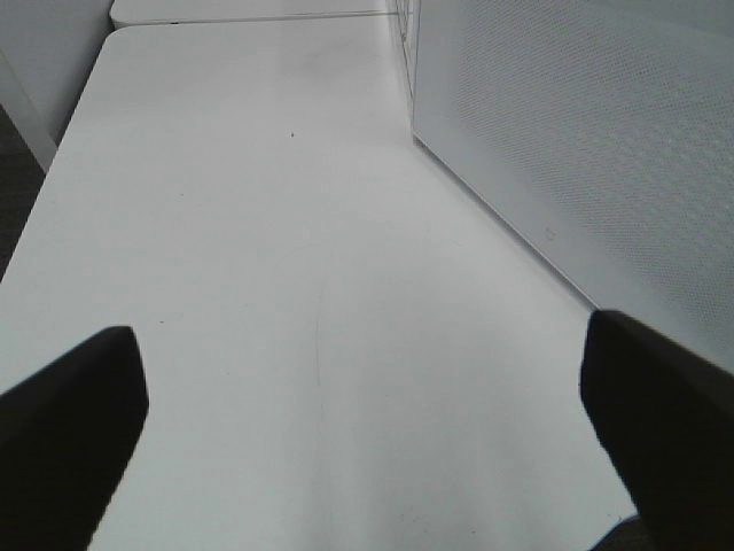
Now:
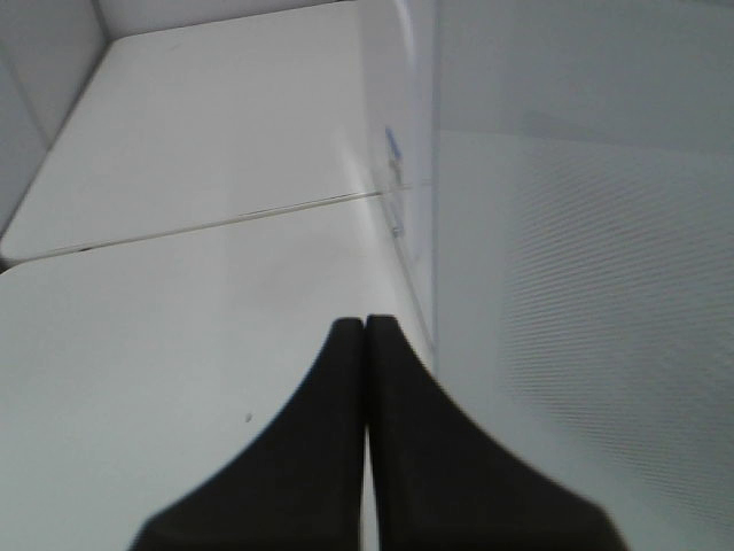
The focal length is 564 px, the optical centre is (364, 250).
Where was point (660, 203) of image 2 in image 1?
out of view
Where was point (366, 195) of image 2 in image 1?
[387, 13]
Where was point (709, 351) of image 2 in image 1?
[533, 73]
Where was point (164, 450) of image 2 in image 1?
[237, 146]
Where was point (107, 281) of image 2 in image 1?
[192, 47]
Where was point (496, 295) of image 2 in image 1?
[449, 57]
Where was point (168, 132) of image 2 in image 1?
out of view
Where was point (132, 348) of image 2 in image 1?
[213, 90]
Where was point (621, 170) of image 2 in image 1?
out of view
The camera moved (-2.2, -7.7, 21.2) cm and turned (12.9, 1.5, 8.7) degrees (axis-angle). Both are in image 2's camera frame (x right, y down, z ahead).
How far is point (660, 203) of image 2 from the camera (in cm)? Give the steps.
Match in image 1: out of view, so can't triangulate
Estimated depth ≈ 17.4 cm
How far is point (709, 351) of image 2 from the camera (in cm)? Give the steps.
Match in image 1: (533, 73)
Lens distortion: small
With the camera's turn undone = (533, 73) rotated by (-12.9, -1.5, -8.7) degrees = (492, 185)
Shift in x = 492 - 709 = -217 px
Pixels from centre = 492 - 364 = 128 px
Depth = (focal length × move right - pixels from centre × move ahead) / shift = (564 × (-2.2) - 128 × 21.2) / (-217) = (-1240.8 - 2713.6) / (-217) = -3954.4 / (-217) = 18.2 cm
